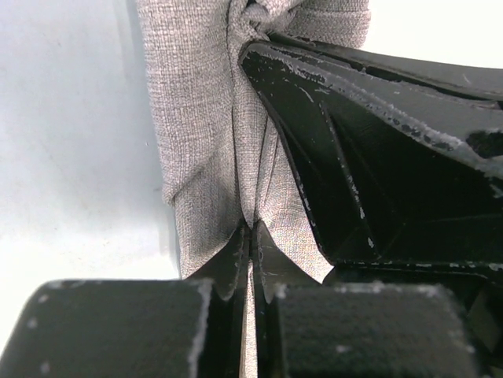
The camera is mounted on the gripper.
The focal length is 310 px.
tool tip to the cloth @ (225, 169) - 40mm
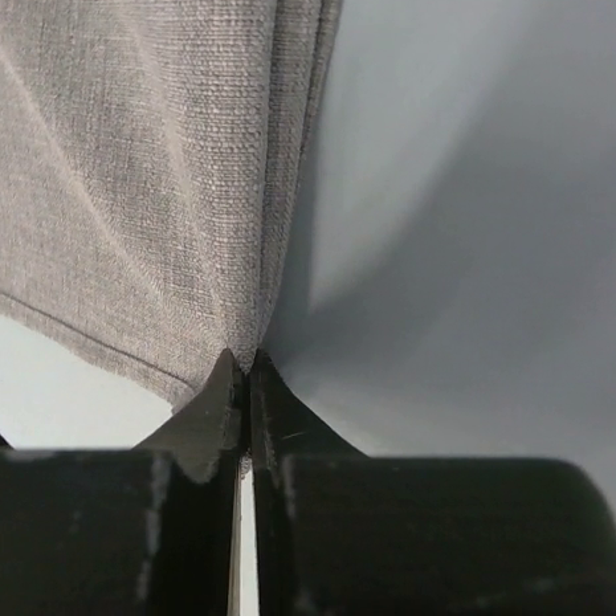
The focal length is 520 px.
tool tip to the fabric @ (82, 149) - 79mm
